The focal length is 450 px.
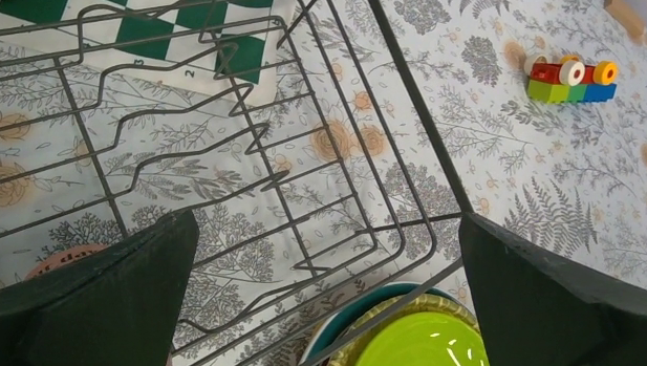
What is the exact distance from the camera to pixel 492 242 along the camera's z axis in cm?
11.8

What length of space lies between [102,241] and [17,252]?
4.7cm

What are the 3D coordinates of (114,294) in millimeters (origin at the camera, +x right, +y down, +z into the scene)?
(-44, 23, 96)

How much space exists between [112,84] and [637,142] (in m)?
0.65

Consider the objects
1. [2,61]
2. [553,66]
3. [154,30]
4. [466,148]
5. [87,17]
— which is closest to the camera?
[2,61]

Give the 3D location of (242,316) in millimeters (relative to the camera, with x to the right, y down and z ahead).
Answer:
(-55, 90, 309)

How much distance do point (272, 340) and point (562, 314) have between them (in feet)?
0.92

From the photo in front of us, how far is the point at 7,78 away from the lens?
29.7 cm

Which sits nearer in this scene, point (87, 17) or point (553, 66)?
point (87, 17)

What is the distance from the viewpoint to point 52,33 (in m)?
0.31

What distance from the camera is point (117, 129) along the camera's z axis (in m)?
0.32

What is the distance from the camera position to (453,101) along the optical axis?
46.9 centimetres

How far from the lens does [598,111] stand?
58.1 centimetres

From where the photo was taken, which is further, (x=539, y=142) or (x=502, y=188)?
(x=539, y=142)

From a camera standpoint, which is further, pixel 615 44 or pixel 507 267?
pixel 615 44

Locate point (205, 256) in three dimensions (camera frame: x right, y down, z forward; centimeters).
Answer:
(-8.5, 5.3, 32.8)

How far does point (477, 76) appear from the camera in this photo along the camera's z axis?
1.621 feet

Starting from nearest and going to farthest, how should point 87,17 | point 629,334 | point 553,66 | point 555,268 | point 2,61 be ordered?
point 629,334, point 555,268, point 2,61, point 87,17, point 553,66

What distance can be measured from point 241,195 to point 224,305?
3.21 inches

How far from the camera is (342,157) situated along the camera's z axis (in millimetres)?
387

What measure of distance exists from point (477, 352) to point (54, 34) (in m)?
0.40

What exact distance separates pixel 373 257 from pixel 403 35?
231mm

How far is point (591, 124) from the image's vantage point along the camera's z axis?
569mm
